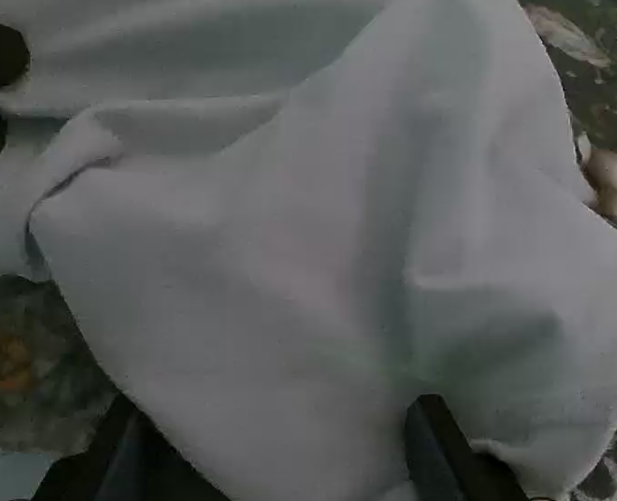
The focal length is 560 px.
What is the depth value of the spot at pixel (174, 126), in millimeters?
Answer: 129 mm
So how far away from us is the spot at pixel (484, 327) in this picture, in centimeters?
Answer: 10.6 cm
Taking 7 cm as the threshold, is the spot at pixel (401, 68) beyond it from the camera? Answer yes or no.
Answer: yes
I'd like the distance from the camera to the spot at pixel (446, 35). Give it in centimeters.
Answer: 13.0 cm
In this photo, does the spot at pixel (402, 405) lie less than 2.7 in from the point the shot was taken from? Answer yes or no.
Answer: no
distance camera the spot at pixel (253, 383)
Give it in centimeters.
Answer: 10.9 cm
